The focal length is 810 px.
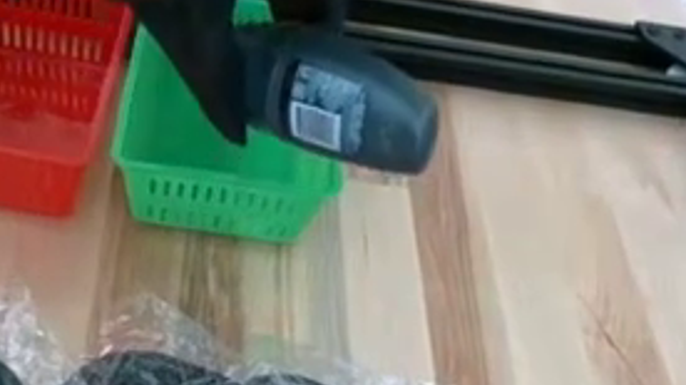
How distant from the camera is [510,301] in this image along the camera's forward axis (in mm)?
457

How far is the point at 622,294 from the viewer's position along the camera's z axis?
1.590 feet

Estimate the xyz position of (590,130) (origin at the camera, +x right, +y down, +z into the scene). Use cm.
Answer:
(16.4, -3.9, 58.4)

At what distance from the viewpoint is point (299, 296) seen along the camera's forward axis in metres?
0.420

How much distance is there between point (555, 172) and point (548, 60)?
0.097 m

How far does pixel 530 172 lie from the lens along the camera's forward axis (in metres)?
0.537

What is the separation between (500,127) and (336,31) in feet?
0.762

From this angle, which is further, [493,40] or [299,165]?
[493,40]

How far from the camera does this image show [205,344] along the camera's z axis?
38.4cm

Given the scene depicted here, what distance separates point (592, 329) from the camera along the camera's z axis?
45.9 cm

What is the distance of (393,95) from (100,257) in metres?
0.187

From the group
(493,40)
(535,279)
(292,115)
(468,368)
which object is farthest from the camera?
(493,40)

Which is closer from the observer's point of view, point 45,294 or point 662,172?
point 45,294

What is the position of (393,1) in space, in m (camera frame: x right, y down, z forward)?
(0.032, -0.132, 0.597)

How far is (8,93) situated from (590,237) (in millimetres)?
360

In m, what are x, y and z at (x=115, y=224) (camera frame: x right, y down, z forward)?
(-0.122, 0.017, 0.420)

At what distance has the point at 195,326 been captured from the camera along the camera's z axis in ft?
1.277

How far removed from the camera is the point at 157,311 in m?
0.390

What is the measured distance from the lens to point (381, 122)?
0.301 metres

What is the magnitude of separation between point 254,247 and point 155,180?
0.079 m

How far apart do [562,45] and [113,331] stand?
40.3 centimetres

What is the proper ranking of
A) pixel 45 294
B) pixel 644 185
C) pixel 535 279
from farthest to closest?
pixel 644 185, pixel 535 279, pixel 45 294

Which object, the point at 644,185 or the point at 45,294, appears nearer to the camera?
the point at 45,294
